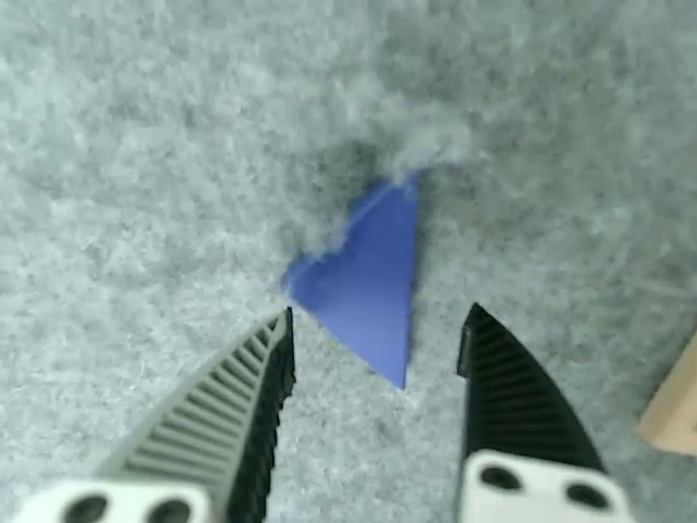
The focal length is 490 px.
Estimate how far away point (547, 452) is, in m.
0.081
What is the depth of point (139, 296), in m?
0.131
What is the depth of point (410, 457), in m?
0.157
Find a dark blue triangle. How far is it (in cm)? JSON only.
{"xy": [367, 284], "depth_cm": 12.8}
